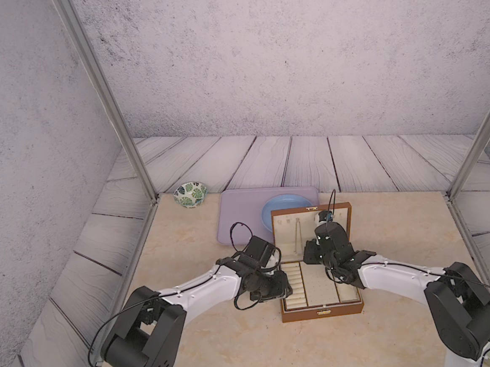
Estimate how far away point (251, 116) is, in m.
1.026
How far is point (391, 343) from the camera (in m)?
0.867
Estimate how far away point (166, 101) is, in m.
0.986
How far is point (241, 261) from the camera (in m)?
0.737
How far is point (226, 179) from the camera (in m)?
1.220
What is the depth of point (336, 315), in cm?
89.0
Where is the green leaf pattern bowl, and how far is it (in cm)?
(192, 194), 121.9 cm
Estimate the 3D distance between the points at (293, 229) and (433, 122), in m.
0.591
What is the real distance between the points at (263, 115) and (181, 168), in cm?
38.3
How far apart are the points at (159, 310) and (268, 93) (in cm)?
71.8
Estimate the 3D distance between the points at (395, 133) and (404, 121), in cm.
4.6
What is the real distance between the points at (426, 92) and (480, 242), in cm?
55.3
